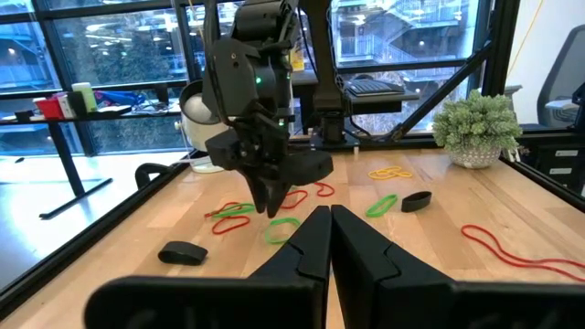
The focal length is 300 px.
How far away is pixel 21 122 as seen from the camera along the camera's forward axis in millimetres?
2119

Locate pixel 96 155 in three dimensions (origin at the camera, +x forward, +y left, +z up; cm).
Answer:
(370.9, 251.3, 15.1)

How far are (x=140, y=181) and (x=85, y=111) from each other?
6.331 feet

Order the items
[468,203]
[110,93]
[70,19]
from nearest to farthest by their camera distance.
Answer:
[468,203] < [110,93] < [70,19]

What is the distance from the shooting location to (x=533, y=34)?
6.543 feet

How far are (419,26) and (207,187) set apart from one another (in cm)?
314.5

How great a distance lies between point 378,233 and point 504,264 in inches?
13.68

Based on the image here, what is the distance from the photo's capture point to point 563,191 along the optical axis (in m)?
0.473

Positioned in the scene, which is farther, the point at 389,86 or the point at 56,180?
the point at 56,180

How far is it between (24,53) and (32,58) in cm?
8.9

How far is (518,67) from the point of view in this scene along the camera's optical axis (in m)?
2.046

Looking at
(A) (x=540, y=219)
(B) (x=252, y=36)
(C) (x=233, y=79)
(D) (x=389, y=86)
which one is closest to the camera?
(C) (x=233, y=79)

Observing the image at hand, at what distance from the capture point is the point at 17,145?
11.668ft

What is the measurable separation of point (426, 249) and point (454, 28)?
3356 mm

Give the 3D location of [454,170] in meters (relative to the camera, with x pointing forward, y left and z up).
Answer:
(0.594, -0.322, -0.005)

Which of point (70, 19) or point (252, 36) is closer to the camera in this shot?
point (252, 36)

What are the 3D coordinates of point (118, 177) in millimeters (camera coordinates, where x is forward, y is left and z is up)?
(3217, 1935, -110)

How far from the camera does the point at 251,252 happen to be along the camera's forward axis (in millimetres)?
391

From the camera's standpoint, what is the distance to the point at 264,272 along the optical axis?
0.198 feet

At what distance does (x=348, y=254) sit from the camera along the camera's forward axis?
8.0cm

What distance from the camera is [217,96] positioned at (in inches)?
12.16

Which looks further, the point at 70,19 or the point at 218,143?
the point at 70,19

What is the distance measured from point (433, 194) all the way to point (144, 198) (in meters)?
0.526
